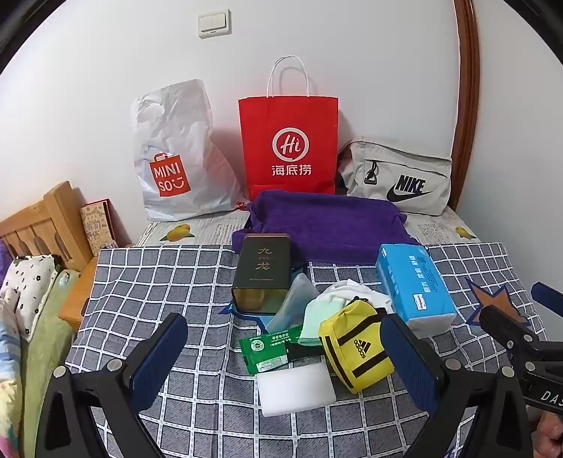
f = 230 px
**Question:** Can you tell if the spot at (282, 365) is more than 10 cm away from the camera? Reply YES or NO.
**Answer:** YES

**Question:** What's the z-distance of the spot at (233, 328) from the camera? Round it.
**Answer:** 30 cm

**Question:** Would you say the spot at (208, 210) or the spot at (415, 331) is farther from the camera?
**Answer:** The spot at (208, 210)

